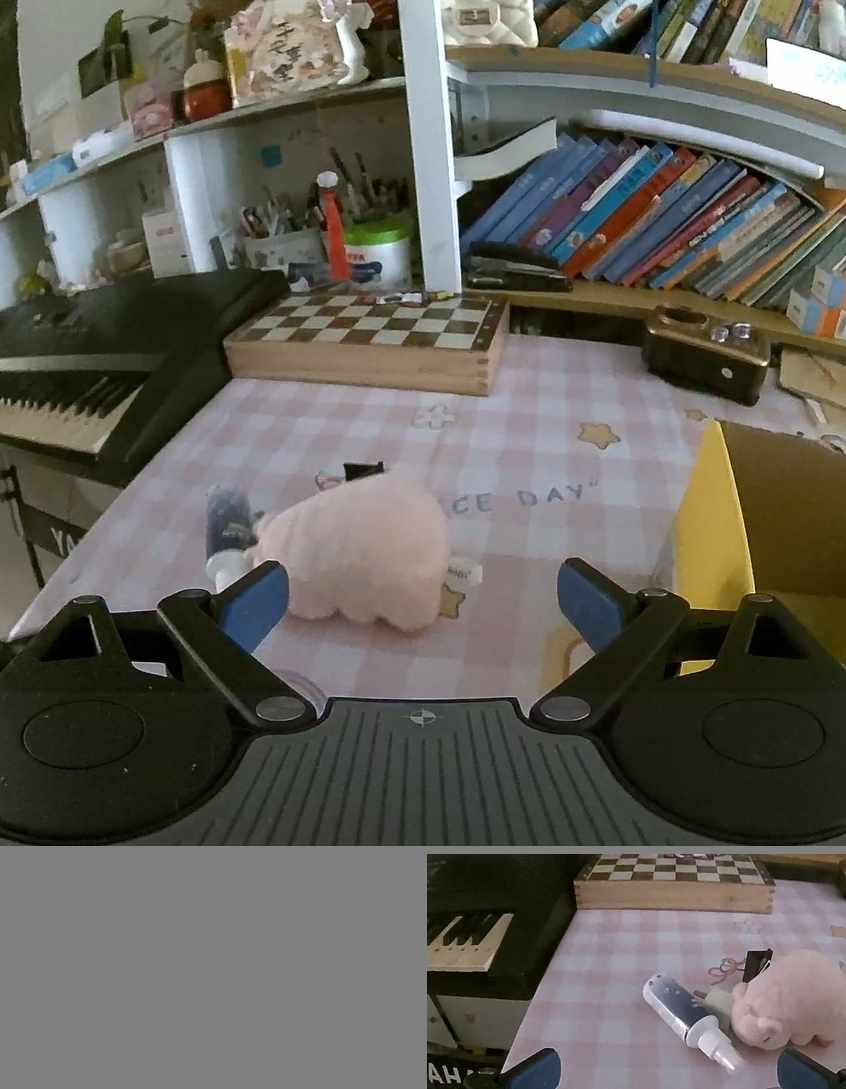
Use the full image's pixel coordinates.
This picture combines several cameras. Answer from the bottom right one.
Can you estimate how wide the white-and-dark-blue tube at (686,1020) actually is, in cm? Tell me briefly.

3.4 centimeters wide.

